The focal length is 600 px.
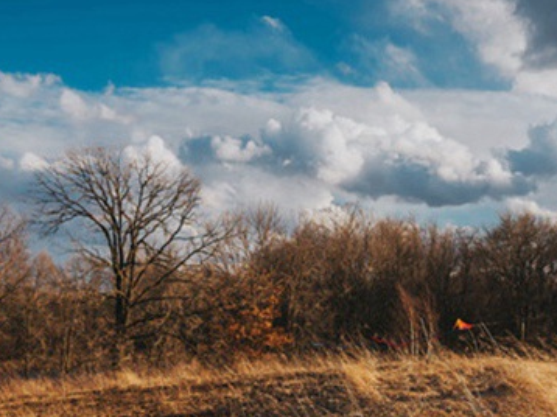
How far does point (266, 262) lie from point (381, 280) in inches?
378

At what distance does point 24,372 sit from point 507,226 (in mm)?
34232

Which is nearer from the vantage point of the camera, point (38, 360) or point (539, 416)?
point (539, 416)

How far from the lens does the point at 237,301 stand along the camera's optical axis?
106ft

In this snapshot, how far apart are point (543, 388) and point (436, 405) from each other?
6.21 ft

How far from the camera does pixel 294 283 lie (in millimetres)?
38771

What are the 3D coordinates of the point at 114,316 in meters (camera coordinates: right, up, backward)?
(-7.31, -5.13, -30.17)

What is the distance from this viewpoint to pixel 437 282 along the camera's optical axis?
153 ft

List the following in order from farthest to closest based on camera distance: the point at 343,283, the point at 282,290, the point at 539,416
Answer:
1. the point at 343,283
2. the point at 282,290
3. the point at 539,416

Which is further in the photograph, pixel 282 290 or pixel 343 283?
pixel 343 283

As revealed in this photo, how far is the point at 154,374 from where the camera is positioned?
16.0 meters

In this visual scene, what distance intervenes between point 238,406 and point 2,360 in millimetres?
34879

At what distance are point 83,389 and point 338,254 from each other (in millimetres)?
33951

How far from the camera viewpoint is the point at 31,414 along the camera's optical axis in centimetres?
1143

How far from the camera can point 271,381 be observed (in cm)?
1186

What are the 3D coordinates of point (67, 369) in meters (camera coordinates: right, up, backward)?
(-10.12, -8.14, -32.73)

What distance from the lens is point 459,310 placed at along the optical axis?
45.8 meters

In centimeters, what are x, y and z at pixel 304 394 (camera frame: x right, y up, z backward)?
(49, -327, -1055)

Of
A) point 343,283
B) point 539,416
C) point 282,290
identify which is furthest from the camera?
point 343,283

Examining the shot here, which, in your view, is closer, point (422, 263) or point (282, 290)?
point (282, 290)

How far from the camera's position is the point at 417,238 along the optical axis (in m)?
48.5

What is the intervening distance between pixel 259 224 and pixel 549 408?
123 feet

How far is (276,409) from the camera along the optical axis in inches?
390
